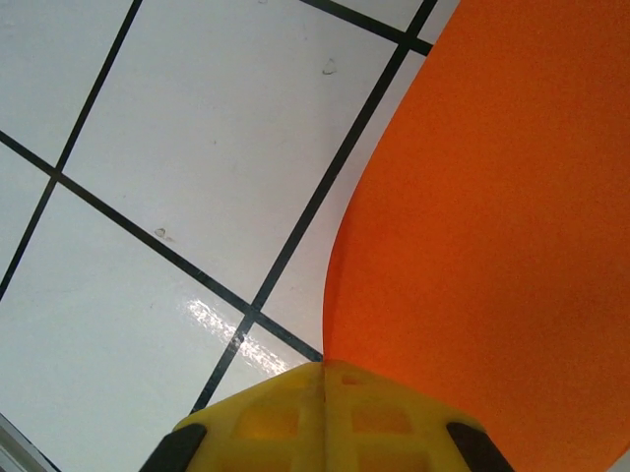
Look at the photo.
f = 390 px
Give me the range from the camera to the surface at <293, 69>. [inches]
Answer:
5.1 in
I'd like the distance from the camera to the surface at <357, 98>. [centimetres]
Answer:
12.3 cm
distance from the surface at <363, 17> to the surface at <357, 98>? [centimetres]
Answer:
2.6 cm
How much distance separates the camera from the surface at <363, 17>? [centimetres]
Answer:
12.3 cm
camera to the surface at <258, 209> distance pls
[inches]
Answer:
5.2 in
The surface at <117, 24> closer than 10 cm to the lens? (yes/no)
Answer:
No
